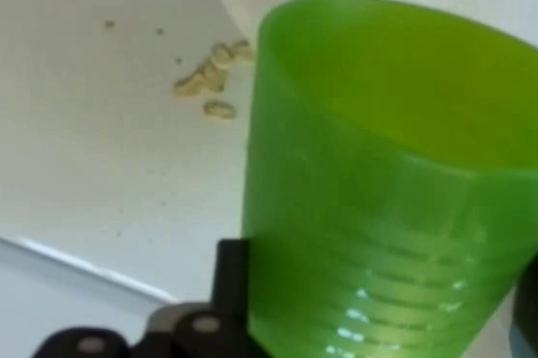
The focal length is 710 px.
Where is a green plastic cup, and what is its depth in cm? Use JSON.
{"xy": [384, 258], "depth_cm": 13.0}
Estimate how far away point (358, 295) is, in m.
0.14
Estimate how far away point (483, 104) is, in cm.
16.9
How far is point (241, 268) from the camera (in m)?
0.14
